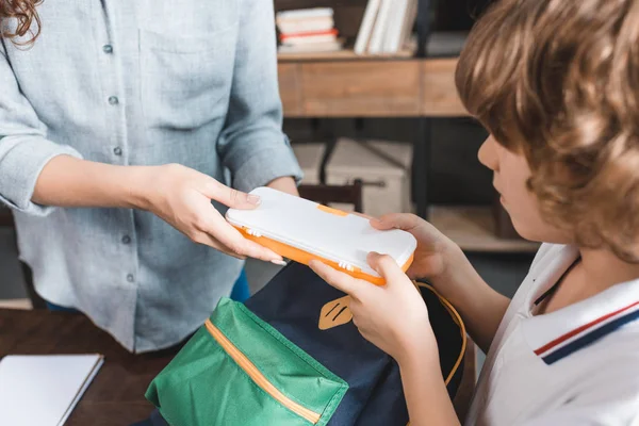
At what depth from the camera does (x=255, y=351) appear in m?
0.71

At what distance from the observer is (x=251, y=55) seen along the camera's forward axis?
3.41ft

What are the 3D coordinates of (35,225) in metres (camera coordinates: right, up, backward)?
(-0.54, -0.02, -1.10)

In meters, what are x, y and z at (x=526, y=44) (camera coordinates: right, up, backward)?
(0.19, 0.15, -0.52)

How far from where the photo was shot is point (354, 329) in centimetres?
73

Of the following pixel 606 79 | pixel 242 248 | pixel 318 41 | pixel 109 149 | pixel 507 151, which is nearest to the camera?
pixel 606 79

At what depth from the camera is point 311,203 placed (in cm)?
84

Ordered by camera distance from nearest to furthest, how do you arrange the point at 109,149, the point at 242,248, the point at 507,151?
the point at 507,151 < the point at 242,248 < the point at 109,149

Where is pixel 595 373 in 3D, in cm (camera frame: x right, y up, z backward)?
(25, -15, -53)

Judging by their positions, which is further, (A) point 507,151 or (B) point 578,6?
(A) point 507,151

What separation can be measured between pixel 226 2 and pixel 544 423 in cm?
80

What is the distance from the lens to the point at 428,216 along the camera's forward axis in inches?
102

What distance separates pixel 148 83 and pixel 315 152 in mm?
1546

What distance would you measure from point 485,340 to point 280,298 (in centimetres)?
31

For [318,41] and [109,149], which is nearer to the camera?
[109,149]

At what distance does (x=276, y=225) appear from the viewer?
31.1 inches

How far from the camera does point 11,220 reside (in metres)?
1.27

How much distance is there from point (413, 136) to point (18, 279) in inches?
75.7

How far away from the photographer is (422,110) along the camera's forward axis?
2.12 meters

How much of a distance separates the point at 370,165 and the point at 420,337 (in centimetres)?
177

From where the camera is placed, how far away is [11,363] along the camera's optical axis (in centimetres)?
95

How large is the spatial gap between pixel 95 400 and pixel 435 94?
5.24 feet

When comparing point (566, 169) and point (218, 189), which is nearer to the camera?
point (566, 169)
